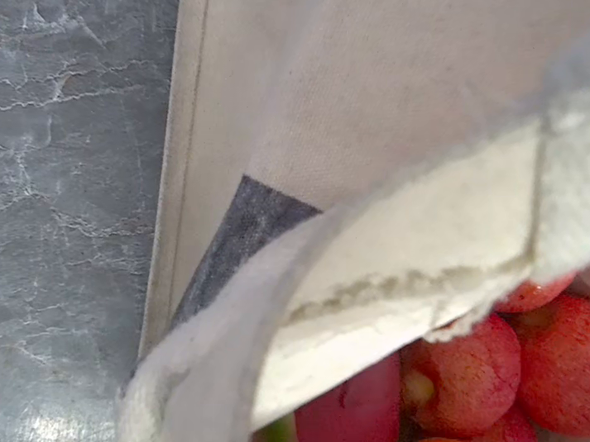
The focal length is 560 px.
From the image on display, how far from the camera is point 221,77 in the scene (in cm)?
27.0

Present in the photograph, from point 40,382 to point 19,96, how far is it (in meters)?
0.13

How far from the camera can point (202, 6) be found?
0.26 metres

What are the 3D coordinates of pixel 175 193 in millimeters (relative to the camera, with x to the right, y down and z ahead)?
(-60, -12, 272)

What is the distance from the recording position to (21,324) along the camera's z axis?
26.2cm

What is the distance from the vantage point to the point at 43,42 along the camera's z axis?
24.9 centimetres

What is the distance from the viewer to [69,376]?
0.889 ft

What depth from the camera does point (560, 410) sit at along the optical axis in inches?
10.60

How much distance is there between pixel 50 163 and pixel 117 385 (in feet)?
0.36

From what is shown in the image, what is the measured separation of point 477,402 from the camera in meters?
0.26

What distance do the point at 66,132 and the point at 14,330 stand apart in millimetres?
95

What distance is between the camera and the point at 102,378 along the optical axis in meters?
0.28

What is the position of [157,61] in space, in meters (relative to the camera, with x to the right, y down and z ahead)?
(-0.067, -0.071, 0.262)

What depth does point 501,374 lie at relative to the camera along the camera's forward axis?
0.26 meters

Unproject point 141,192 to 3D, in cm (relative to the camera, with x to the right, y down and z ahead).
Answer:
(-7.6, -1.3, 26.8)
